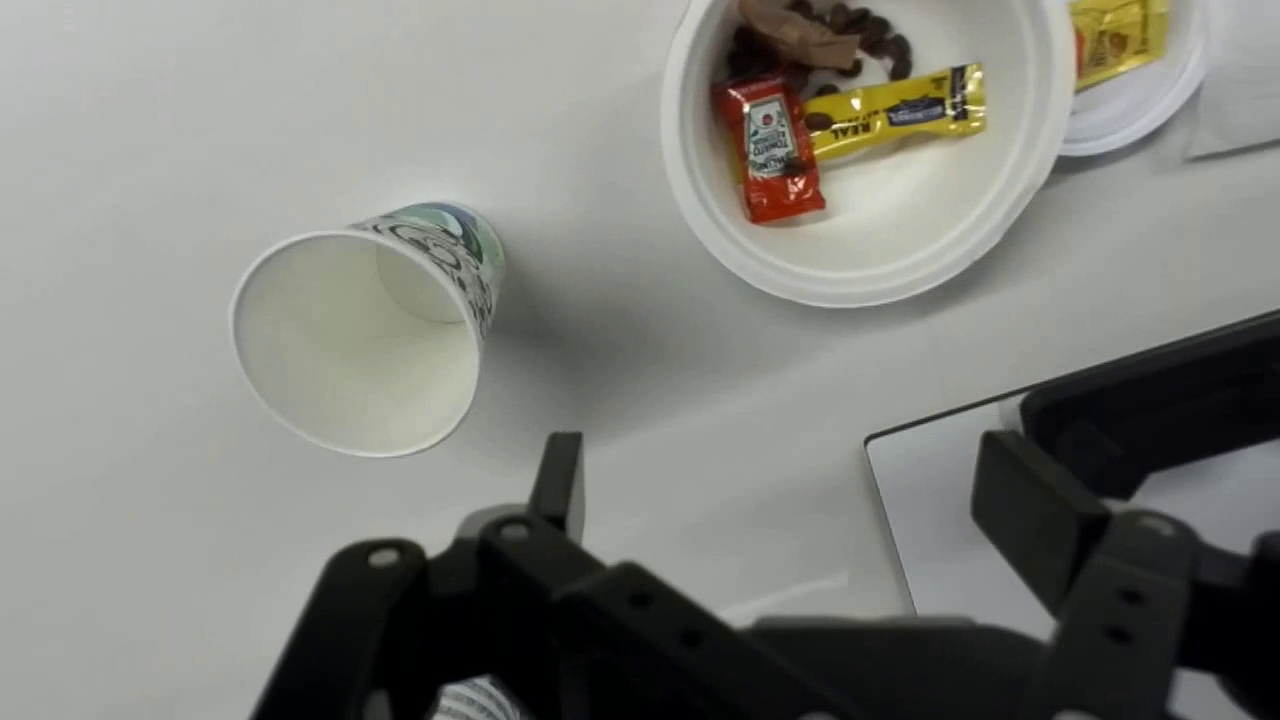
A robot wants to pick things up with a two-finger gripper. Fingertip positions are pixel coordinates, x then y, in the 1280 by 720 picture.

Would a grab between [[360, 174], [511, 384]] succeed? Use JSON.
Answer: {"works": true}

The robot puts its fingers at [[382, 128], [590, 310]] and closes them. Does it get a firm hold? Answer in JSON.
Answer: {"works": false, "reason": "slips"}

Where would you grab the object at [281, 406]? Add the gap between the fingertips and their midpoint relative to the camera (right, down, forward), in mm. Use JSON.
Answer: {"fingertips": [[257, 242], [468, 432]], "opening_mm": 90, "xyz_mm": [-91, -7, 243]}

